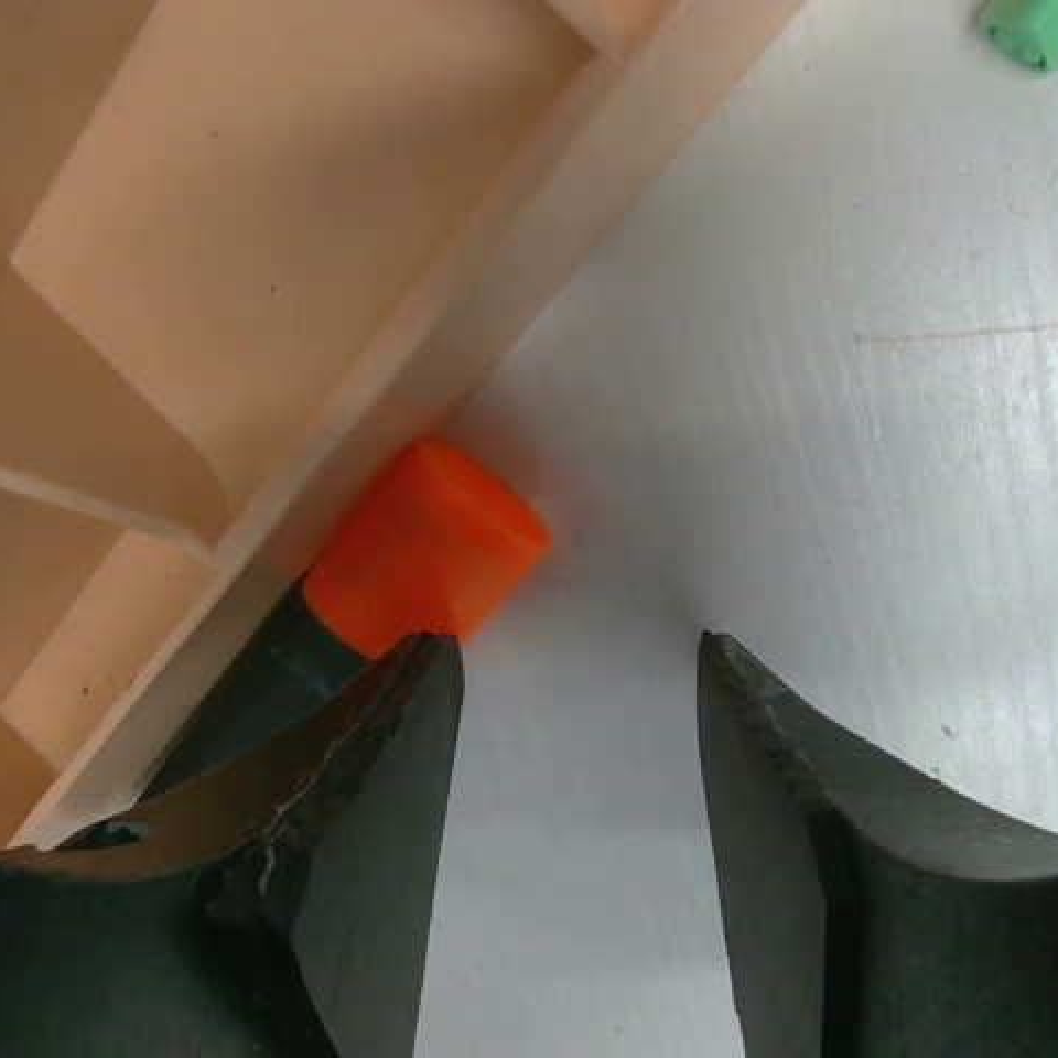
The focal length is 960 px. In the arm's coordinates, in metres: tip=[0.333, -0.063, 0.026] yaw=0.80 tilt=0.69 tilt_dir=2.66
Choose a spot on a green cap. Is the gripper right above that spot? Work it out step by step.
Green cap: at (1034, 49)
Spot straight below the gripper: (591, 634)
Offset right in the picture ≈ 0.058 m
Offset up in the picture ≈ 0.084 m
Picture right, in the arm's axes = (cos(yaw), sin(yaw)) = (cos(0.80), sin(0.80)) = (0.697, 0.717)
Picture up, in the arm's axes = (-sin(yaw), cos(yaw)) = (-0.717, 0.697)
Move = offset right × picture right + offset up × picture up = 0.058 × (0.697, 0.717) + 0.084 × (-0.717, 0.697) = (-0.020, 0.100) m
New position = tip + move = (0.333, -0.063) + (-0.020, 0.100) = (0.313, 0.037) m
Distance to move = √((-0.020)² + 0.100²) = 0.102 m
Lined up (within 0.02 m)? 0.102 ≥ 0.02, so no
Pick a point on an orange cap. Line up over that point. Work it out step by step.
Orange cap: at (437, 545)
Spot straight below the gripper: (591, 634)
Offset right in the picture ≈ -0.020 m
Offset up in the picture ≈ 0.018 m
Picture right, in the arm's axes = (cos(yaw), sin(yaw)) = (cos(0.80), sin(0.80)) = (0.697, 0.717)
Picture up, in the arm's axes = (-sin(yaw), cos(yaw)) = (-0.717, 0.697)
Move = offset right × picture right + offset up × picture up = -0.020 × (0.697, 0.717) + 0.018 × (-0.717, 0.697) = (-0.027, -0.002) m
New position = tip + move = (0.333, -0.063) + (-0.027, -0.002) = (0.306, -0.065) m
Distance to move = √((-0.027)² + (-0.002)²) = 0.027 m
Lined up before the move (within 0.02 m)? 0.027 ≥ 0.02, so no
